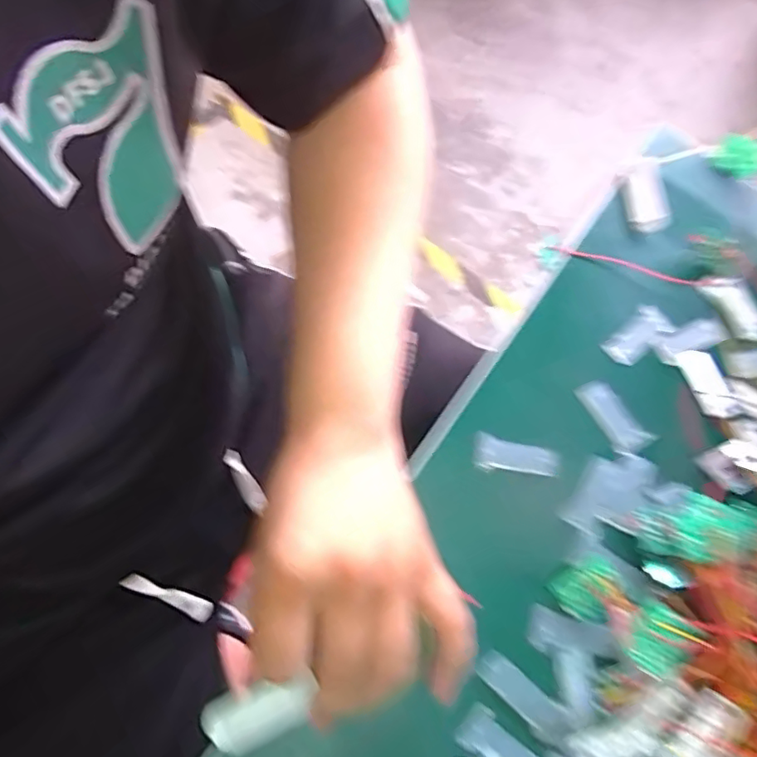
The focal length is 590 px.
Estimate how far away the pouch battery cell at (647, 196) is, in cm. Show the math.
Edges: (636, 159), (654, 233)
True size ≈ 5.6 cm
Apparent size = √((654 - 636)² + (233 - 159)²) = 76 px
Depth = focal length × true size / apparent size = 590 × 5.6 / 76 = 43.5 cm
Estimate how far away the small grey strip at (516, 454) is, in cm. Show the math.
Edges: (473, 448), (559, 470)
True size ≈ 5.5 cm
Apparent size = √((559 - 473)² + (470 - 448)²) = 89 px
Depth = focal length × true size / apparent size = 590 × 5.5 / 89 = 36.5 cm
